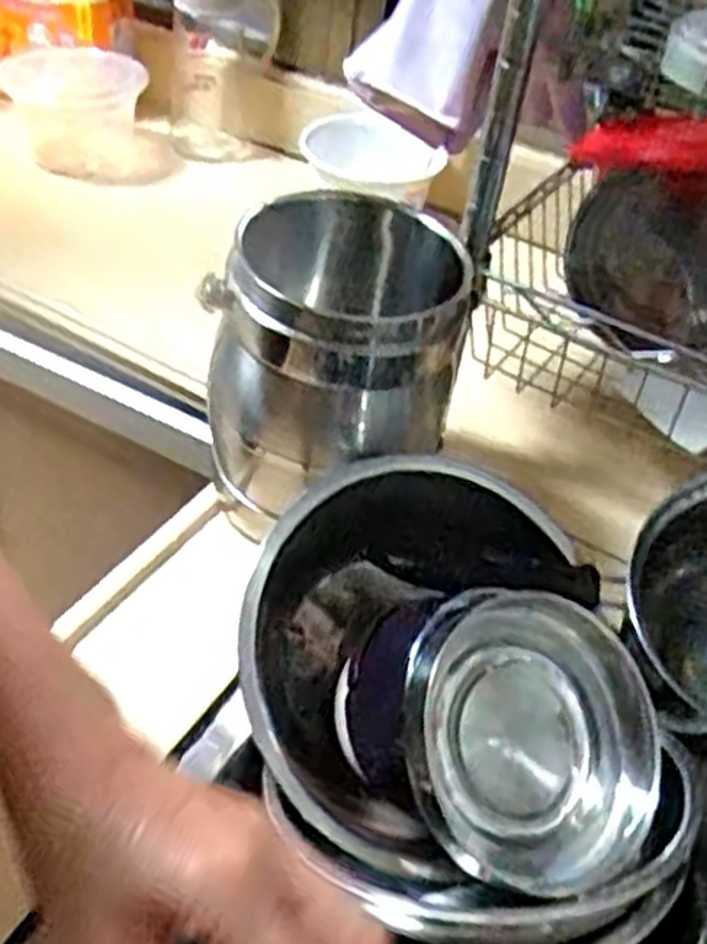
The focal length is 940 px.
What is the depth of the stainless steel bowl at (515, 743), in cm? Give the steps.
Edges: (531, 591), (531, 896)
Physical span ≈ 14.6 cm
Apparent span = 896 - 591 = 305 px
Depth = focal length × physical span / apparent span = 940 × 14.6 / 305 = 45.0 cm
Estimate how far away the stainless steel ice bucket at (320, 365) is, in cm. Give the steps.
Edges: (264, 203), (264, 531)
Physical span ≈ 19.5 cm
Apparent span = 531 - 203 = 328 px
Depth = focal length × physical span / apparent span = 940 × 19.5 / 328 = 55.9 cm
